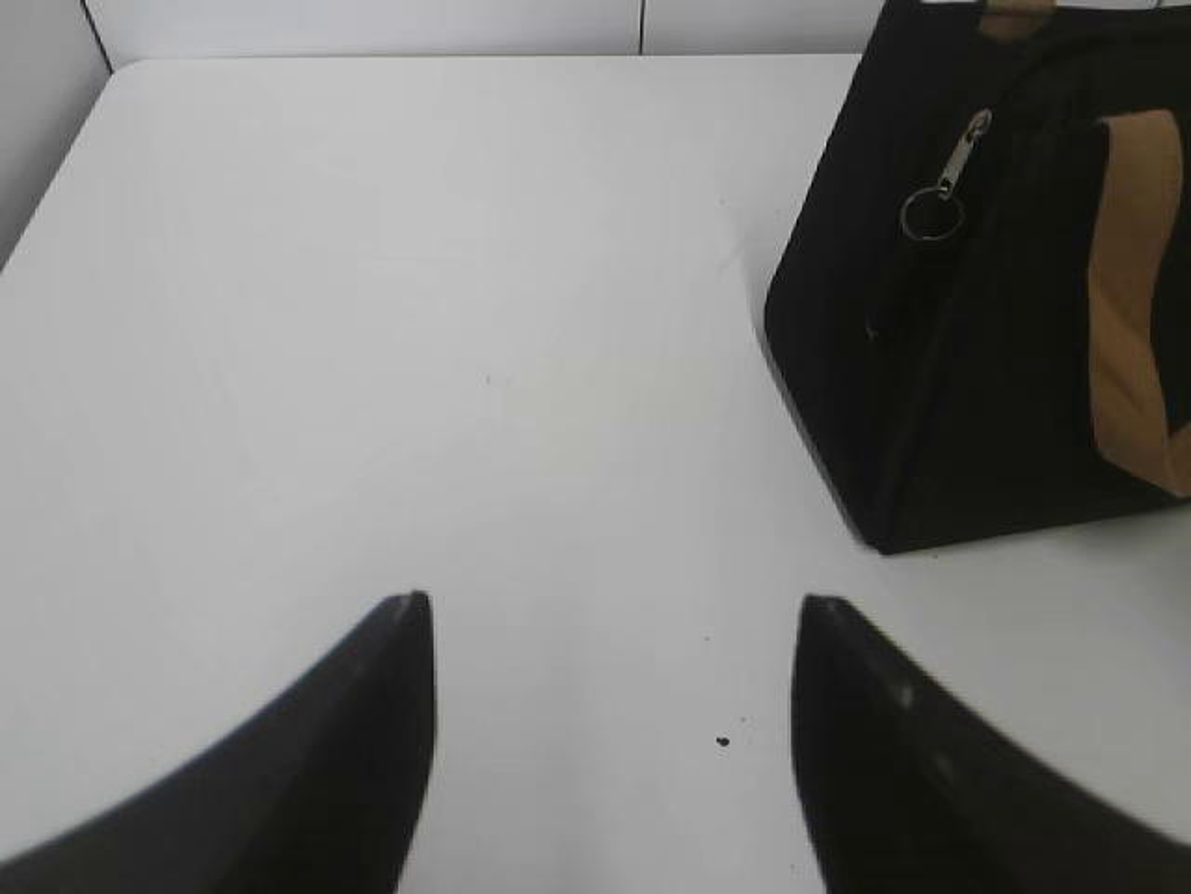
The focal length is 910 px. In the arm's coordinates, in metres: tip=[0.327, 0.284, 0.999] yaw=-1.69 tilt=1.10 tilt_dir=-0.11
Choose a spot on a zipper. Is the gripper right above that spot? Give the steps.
Zipper: at (950, 177)
Going straight down, the gripper lands: below the picture
Offset right in the picture ≈ 0.125 m
Offset up in the picture ≈ 0.240 m
Picture right, in the arm's axes = (cos(yaw), sin(yaw)) = (cos(-1.69), sin(-1.69)) = (-0.119, -0.993)
Picture up, in the arm's axes = (-sin(yaw), cos(yaw)) = (0.993, -0.119)
Move = offset right × picture right + offset up × picture up = 0.125 × (-0.119, -0.993) + 0.240 × (0.993, -0.119) = (0.223, -0.153) m
Goal = tip + move = (0.327, 0.284) + (0.223, -0.153) = (0.550, 0.131) m
Distance to move = √(0.223² + (-0.153)²) = 0.270 m
Lined up (within 0.02 m)? 0.270 ≥ 0.02, so no
